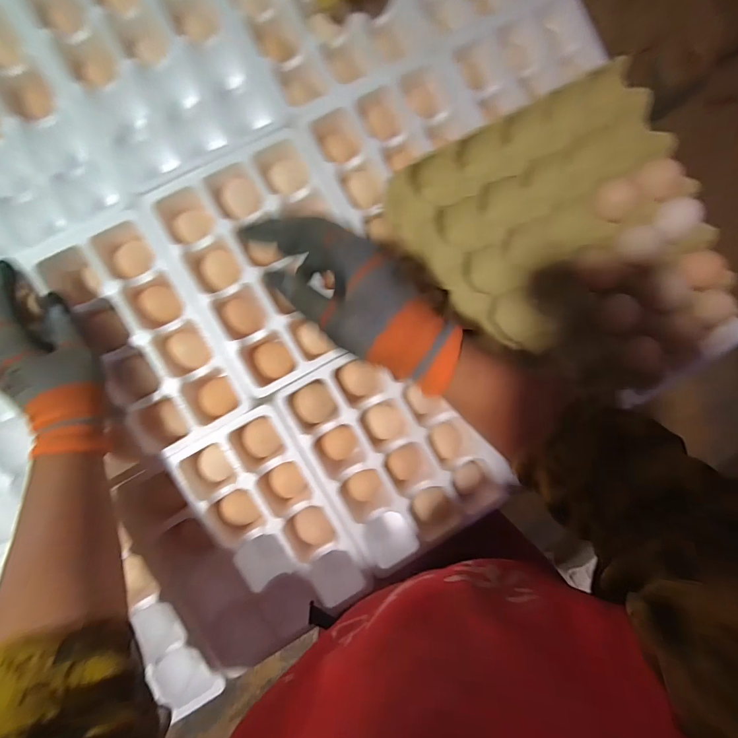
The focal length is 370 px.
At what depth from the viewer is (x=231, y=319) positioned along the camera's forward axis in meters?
0.41

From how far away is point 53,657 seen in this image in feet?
0.77

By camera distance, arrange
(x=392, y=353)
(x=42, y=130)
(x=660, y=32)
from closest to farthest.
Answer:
(x=392, y=353)
(x=42, y=130)
(x=660, y=32)

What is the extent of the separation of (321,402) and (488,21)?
1.626 ft

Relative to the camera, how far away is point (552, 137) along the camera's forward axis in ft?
1.20

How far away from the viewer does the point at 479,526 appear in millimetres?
825

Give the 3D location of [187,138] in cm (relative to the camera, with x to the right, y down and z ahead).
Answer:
(-19.3, -24.5, 39.5)

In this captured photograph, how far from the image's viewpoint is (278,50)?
40.3 centimetres

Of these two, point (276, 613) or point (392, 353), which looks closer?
point (392, 353)

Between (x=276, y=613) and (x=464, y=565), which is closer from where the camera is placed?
(x=464, y=565)

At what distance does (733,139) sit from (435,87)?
5.443 feet

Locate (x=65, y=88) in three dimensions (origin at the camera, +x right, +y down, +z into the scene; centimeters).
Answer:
(-30.3, -28.0, 36.9)

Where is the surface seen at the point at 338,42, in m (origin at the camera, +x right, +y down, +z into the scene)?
(-0.034, -0.367, 0.417)

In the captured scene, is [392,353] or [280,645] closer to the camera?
[392,353]

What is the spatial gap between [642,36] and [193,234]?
1534 mm

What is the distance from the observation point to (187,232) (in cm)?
40.7

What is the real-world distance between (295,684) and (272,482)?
202 mm

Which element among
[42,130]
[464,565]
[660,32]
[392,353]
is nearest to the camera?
[392,353]

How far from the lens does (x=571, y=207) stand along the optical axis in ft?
1.19

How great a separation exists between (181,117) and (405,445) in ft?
1.42

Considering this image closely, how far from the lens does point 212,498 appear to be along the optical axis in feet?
1.31

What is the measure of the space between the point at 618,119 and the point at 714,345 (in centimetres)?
31.9

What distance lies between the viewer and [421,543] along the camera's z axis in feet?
1.38
